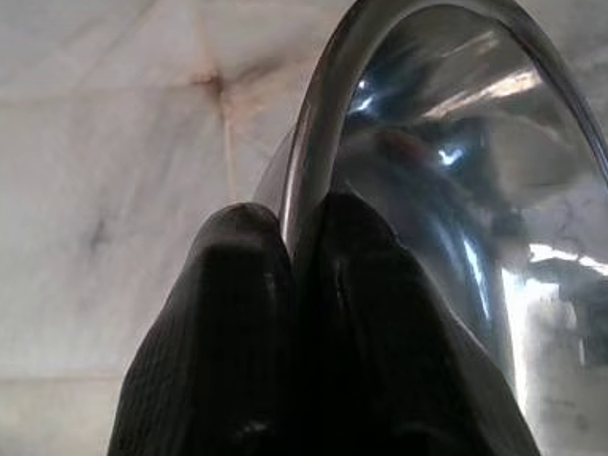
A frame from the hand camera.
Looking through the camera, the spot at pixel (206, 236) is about 0.08 m away.
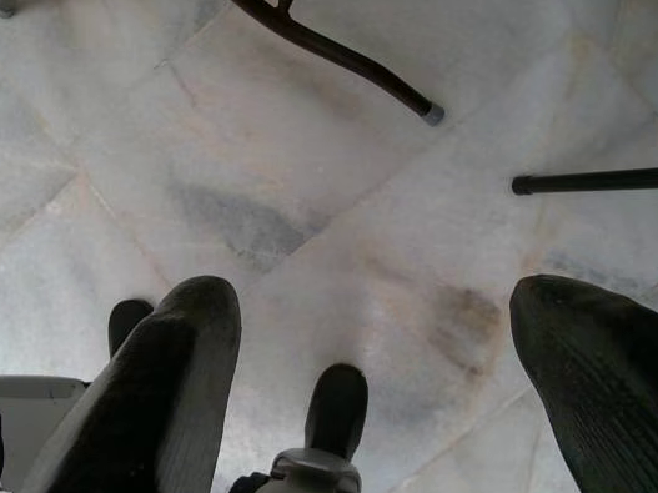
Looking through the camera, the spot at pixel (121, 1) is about 0.71 m away.
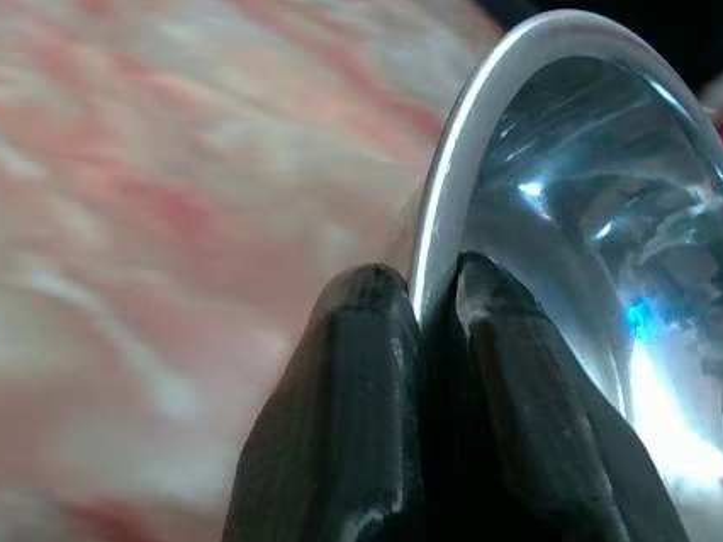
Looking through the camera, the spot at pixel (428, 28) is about 0.63 m away.
